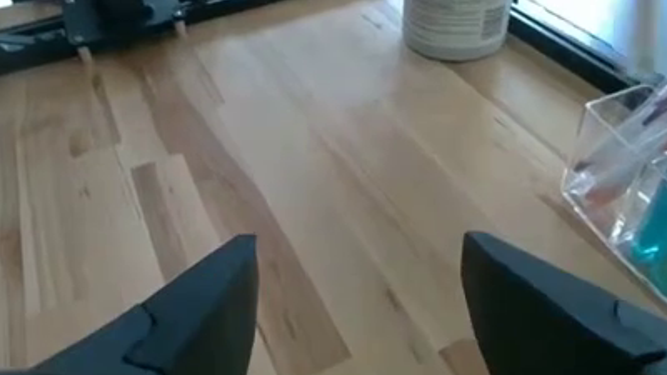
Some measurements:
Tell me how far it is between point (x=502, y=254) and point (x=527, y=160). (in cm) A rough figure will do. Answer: 36
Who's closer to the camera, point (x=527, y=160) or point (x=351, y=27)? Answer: point (x=527, y=160)
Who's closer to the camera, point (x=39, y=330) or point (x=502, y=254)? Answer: point (x=502, y=254)
